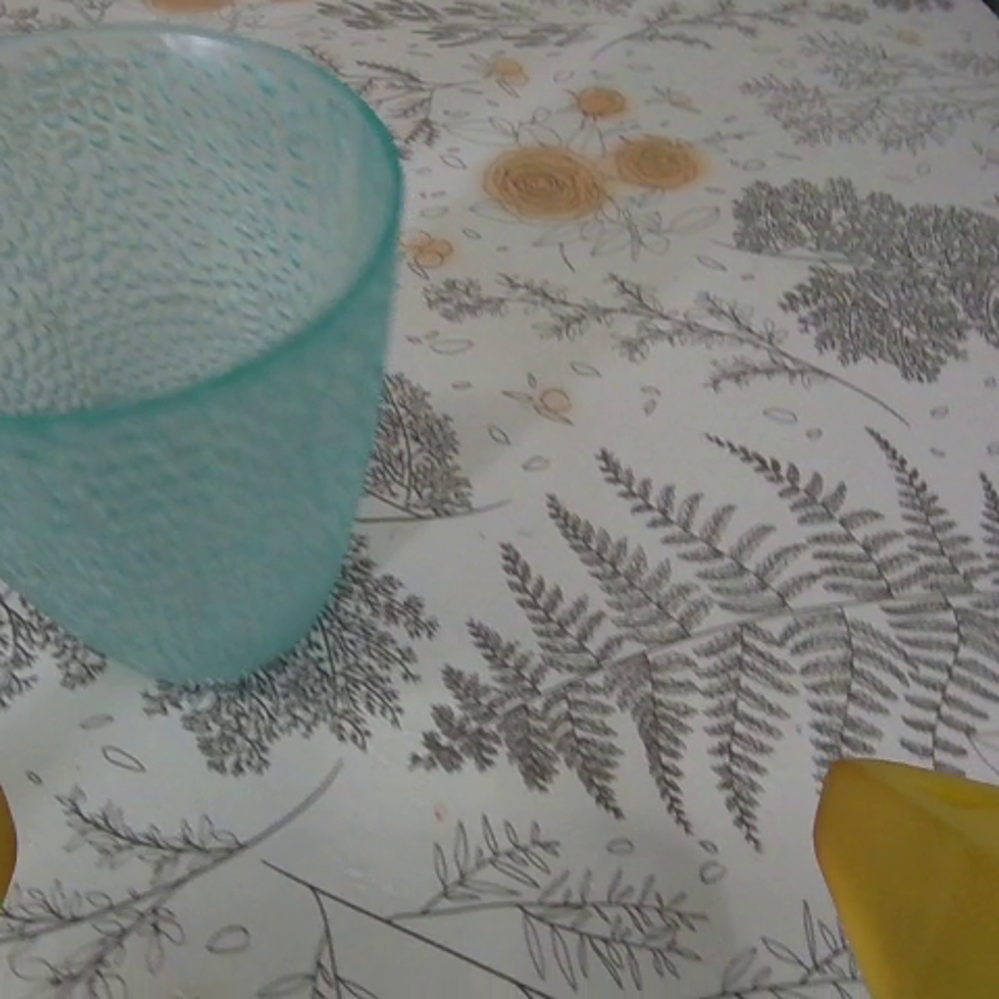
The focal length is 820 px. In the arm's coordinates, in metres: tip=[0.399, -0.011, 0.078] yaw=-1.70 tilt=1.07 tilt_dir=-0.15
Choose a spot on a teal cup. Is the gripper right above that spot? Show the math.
Teal cup: pixel (98, 334)
Where the gripper would land: (399, 907)
Offset right in the image: about -0.057 m
Offset up in the image: about 0.088 m
Image right, in the arm's axes = (cos(yaw), sin(yaw)) = (cos(-1.70), sin(-1.70)) = (-0.129, -0.992)
Image up, in the arm's axes = (-sin(yaw), cos(yaw)) = (0.992, -0.129)
Move = offset right * image right + offset up * image up = -0.057 * (-0.129, -0.992) + 0.088 * (0.992, -0.129) = (0.095, 0.045) m
New position = tip + move = (0.399, -0.011) + (0.095, 0.045) = (0.494, 0.034) m
Length of the move = sqrt(0.095^2 + 0.045^2) = 0.105 m
Lined up (within 0.02 m)? 0.105 >= 0.02, so no
